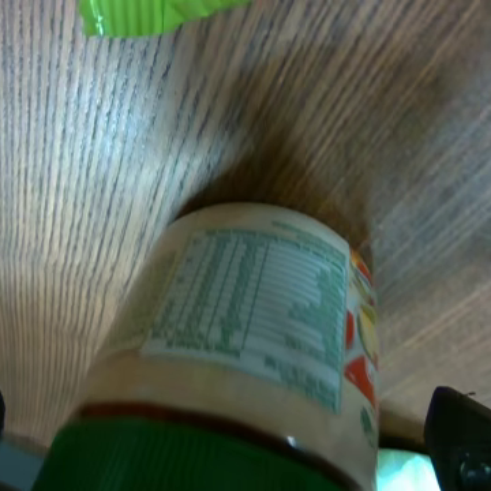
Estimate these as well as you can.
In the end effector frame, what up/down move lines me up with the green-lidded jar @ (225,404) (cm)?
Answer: 1.8 cm up
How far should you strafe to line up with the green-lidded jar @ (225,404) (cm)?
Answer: 0.2 cm right
